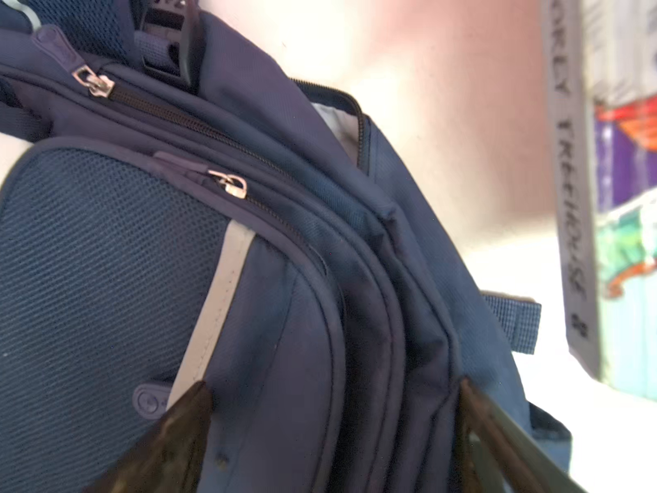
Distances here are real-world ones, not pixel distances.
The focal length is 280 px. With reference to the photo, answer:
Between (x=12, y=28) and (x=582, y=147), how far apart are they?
0.742 feet

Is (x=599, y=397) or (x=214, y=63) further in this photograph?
(x=599, y=397)

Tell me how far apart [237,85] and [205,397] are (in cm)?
10.9

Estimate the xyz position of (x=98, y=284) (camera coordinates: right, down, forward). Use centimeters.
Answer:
(-8.7, 1.3, 10.2)

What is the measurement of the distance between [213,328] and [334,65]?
134 millimetres

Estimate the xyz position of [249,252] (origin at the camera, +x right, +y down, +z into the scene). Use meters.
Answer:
(-0.028, 0.002, 0.096)

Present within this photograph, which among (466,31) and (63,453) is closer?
(63,453)

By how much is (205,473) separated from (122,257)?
77 millimetres

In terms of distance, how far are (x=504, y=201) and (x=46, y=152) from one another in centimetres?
19.7

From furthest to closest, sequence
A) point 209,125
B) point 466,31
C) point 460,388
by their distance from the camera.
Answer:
1. point 466,31
2. point 209,125
3. point 460,388

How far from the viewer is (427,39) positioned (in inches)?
5.36

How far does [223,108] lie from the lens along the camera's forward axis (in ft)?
0.37

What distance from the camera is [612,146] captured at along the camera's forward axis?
0.07 m

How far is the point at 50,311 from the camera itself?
0.347 feet

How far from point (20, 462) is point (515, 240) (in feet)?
0.79

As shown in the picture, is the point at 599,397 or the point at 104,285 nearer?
the point at 104,285

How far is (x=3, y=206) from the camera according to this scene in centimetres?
10.5

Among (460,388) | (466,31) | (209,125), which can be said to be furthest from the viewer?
(466,31)

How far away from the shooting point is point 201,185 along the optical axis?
97 millimetres

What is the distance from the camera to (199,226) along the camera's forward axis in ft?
0.32

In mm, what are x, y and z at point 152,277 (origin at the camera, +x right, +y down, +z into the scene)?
(-65, 11, 99)

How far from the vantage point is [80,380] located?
0.11 meters

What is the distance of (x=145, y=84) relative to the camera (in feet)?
0.37
